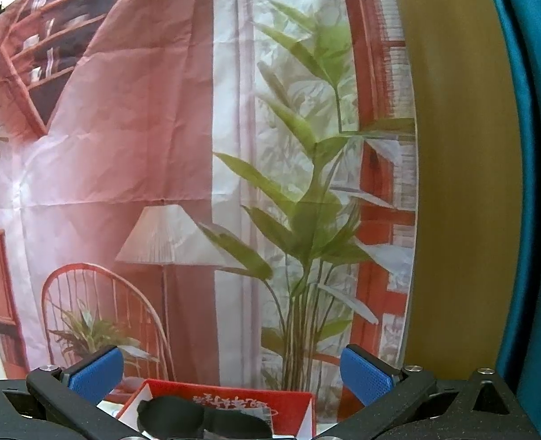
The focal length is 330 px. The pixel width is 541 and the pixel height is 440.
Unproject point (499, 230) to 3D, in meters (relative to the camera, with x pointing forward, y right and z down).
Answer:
(0.584, 0.480, 0.002)

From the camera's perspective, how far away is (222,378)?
0.696 m

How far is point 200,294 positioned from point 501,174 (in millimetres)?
683

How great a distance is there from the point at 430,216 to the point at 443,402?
1.937 feet

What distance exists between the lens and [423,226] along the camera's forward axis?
0.599 m

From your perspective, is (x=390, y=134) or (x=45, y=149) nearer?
(x=390, y=134)

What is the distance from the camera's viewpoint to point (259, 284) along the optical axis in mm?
655

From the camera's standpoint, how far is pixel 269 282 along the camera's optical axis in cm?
65.3

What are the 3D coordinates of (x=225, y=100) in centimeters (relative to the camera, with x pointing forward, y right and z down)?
(61.9, -8.2, -23.3)

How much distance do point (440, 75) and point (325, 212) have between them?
38.1cm

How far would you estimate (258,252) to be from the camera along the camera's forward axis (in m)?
0.645

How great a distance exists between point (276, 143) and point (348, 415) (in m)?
0.599

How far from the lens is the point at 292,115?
1.990 ft

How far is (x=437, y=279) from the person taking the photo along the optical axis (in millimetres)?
610

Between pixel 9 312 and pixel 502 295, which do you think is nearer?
pixel 502 295

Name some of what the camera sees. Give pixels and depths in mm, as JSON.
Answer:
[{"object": "black eye mask", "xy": [198, 419], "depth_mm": 465}, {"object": "red box", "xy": [248, 403], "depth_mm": 512}]

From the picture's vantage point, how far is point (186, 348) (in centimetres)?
68.3

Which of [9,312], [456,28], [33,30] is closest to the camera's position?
[456,28]
